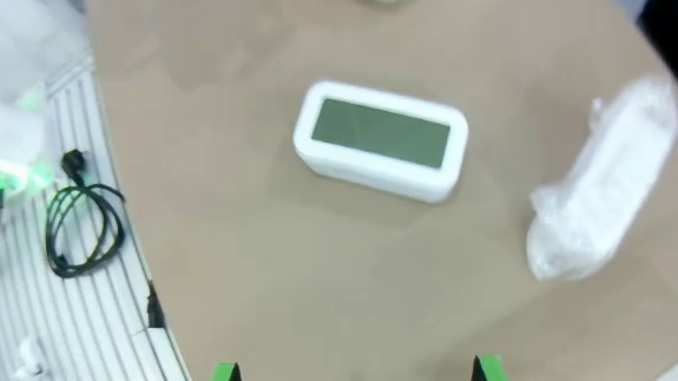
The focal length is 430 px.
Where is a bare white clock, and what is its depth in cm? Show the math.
Position in the image: (382, 139)
Endpoints: (298, 118), (463, 160)
Apparent size = √((463 - 298)² + (160 - 118)²) = 170 px
Real size ≈ 13.8 cm
Depth = focal length × real size / apparent size = 430 × 13.8 / 170 = 34.9 cm
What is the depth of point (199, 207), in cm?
39.4
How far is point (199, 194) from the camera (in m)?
0.396
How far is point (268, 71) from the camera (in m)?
0.408
